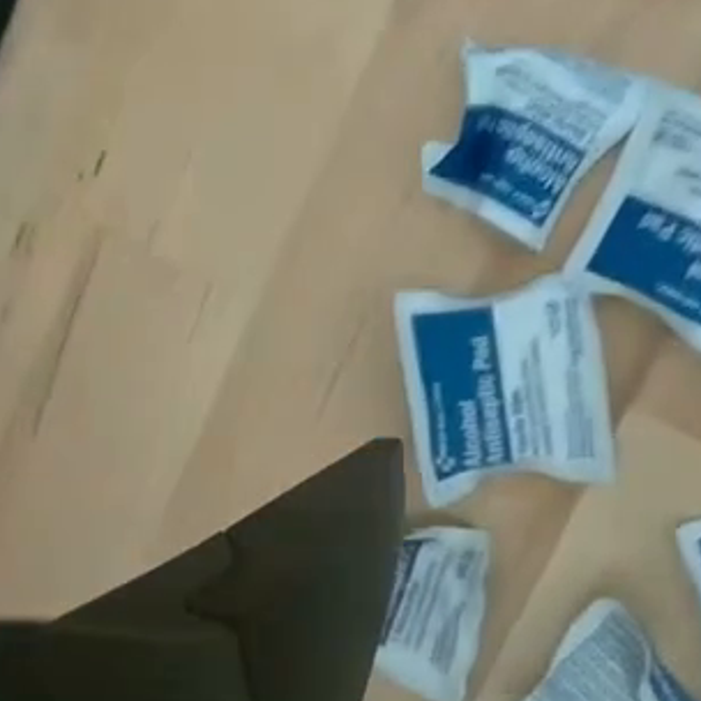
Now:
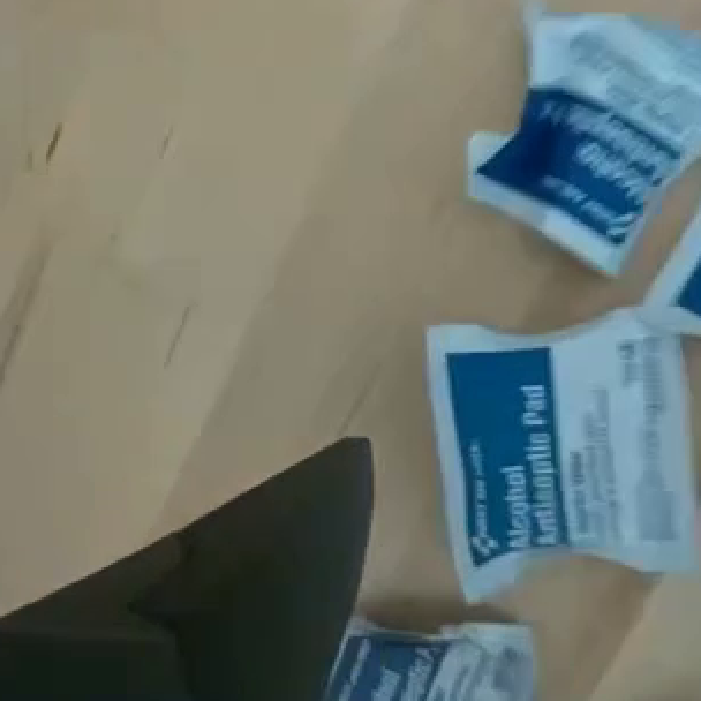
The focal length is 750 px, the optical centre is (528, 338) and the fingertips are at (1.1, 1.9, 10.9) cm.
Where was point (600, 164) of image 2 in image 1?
[523, 163]
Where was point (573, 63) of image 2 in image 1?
[499, 87]
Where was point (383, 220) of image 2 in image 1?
[359, 211]
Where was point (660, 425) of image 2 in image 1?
[580, 366]
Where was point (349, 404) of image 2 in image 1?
[339, 355]
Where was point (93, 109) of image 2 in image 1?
[130, 132]
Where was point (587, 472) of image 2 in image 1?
[525, 405]
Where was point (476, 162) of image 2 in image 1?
[428, 165]
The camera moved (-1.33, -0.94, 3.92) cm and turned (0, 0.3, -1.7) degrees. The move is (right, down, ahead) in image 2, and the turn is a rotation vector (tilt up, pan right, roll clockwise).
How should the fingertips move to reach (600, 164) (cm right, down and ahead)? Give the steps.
Same point in image 1: (523, 163)
Lens distortion: small
Corrected for the turn = (523, 163) rotated by (0, -0.3, 1.7) degrees = (524, 163)
Shift in x = 524 - 600 = -76 px
Pixels from centre = 524 - 528 = -4 px
Depth = (focal length * move right - pixels from centre * move ahead) / shift = (750 * (-1.33) - (-4) * 3.92) / (-76) = (-997.5 - (-15.68)) / (-76) = -981.82 / (-76) = 12.9 cm
Right of the camera = (x - centre x) * depth / focal length = (600 - 528) * 12.9 / 750 = 1.2 cm
Down from the camera = (y - centre y) * depth / focal length = (164 - 338) * 12.9 / 750 = -3.0 cm
From the fingertips = (right, down, depth) - fingertips = (1.2, -3.0, 12.9) - (1.1, 1.9, 10.9) = (0.1, -4.9, 2.0) cm
Between the fingers? no
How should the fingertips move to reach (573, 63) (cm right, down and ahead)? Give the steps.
Same point in image 1: (499, 87)
Lens distortion: small
Corrected for the turn = (499, 87) rotated by (0, -0.3, 1.7) degrees = (503, 86)
Shift in x = 503 - 573 = -70 px
Pixels from centre = 503 - 528 = -25 px
Depth = (focal length * move right - pixels from centre * move ahead) / shift = (750 * (-1.33) - (-25) * 3.92) / (-70) = (-997.5 - (-98)) / (-70) = -899.5 / (-70) = 12.8 cm
Right of the camera = (x - centre x) * depth / focal length = (573 - 528) * 12.8 / 750 = 0.8 cm
Down from the camera = (y - centre y) * depth / focal length = (63 - 338) * 12.8 / 750 = -4.7 cm
From the fingertips = (right, down, depth) - fingertips = (0.8, -4.7, 12.8) - (1.1, 1.9, 10.9) = (-0.3, -6.6, 1.9) cm
Between the fingers? no
